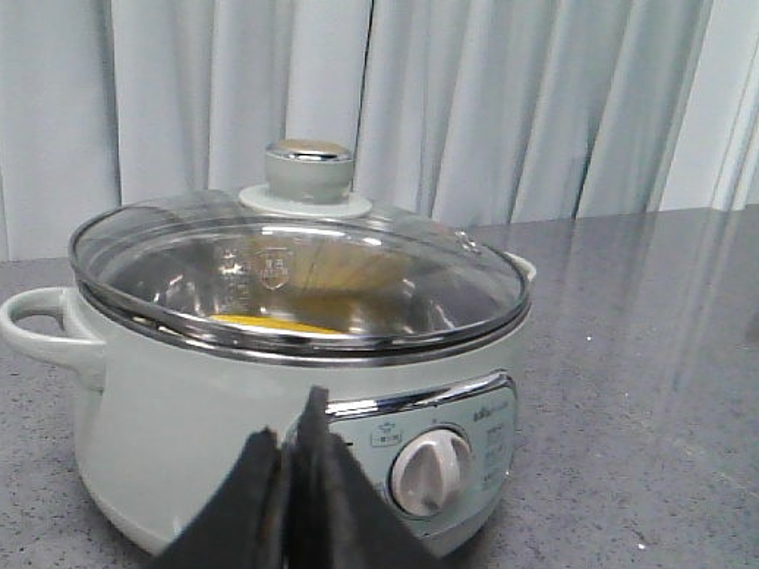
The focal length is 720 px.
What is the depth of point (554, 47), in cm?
92.3
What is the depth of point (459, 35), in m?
0.874
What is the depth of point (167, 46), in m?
0.738
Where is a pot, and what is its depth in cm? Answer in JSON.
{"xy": [421, 367], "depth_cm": 29.8}
